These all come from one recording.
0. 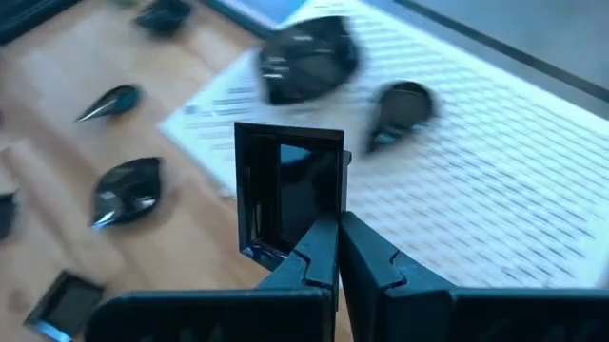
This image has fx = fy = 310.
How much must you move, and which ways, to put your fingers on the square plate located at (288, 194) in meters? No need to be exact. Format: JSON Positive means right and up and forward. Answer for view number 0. {"right_m": -0.02, "up_m": 0.00, "forward_m": 0.02}
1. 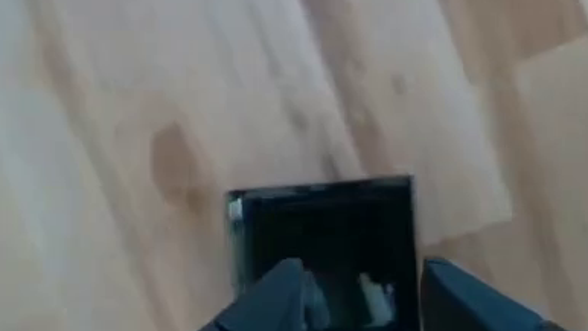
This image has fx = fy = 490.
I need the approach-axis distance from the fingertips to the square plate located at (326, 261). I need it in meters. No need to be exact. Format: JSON {"value_m": 0.05}
